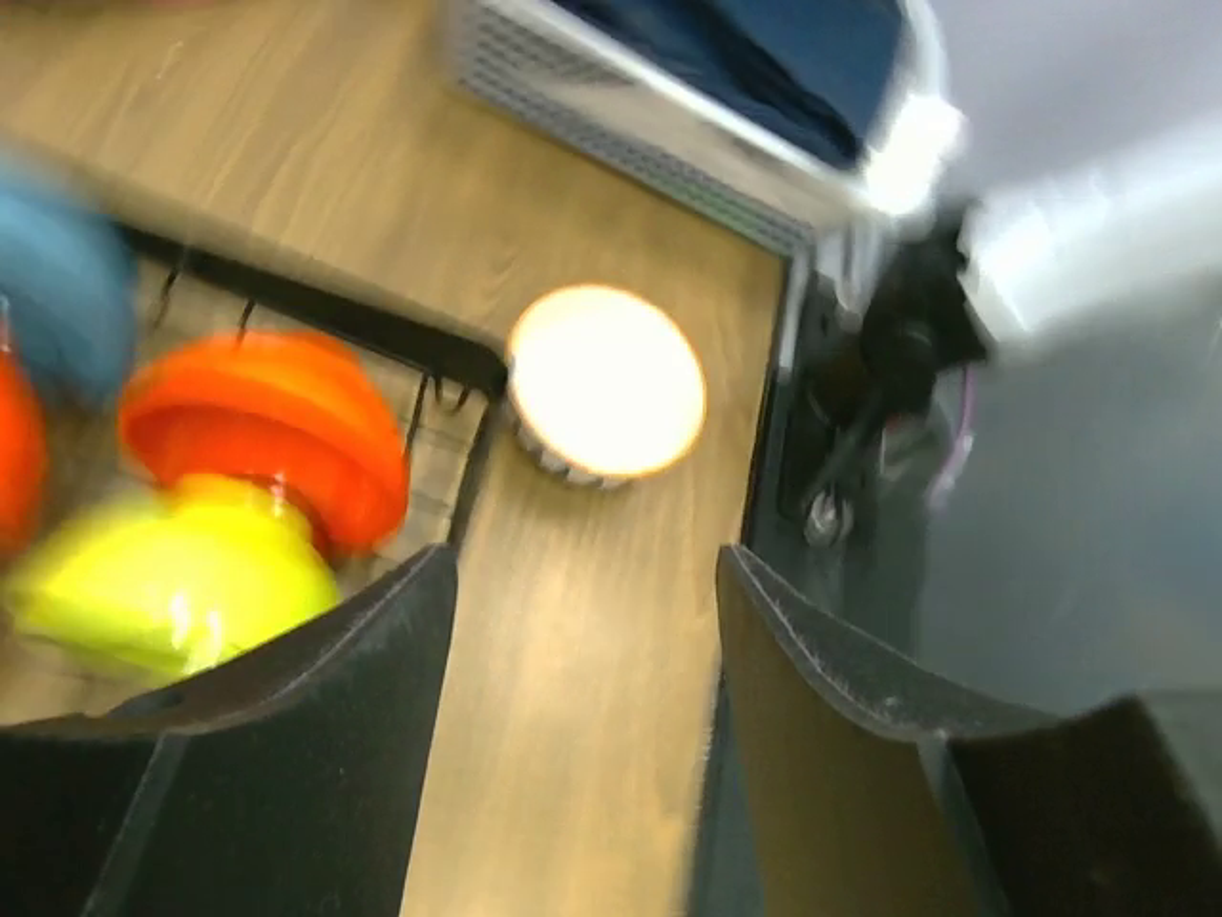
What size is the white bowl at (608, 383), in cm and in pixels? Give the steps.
True size: about 11.0 cm
Opposite edges: (582, 285), (628, 480)
Size in pixels = sqrt((628 - 582)^2 + (480 - 285)^2) = 200 px
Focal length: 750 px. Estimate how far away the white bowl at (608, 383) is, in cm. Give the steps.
Distance from the camera = focal length * true size / size in pixels = 750 * 11.0 / 200 = 41.2 cm
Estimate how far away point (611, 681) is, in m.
0.387
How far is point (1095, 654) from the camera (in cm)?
50.5
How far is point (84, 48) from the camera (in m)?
0.417
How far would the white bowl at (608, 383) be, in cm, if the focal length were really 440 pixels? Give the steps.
Distance from the camera = focal length * true size / size in pixels = 440 * 11.0 / 200 = 24.2 cm
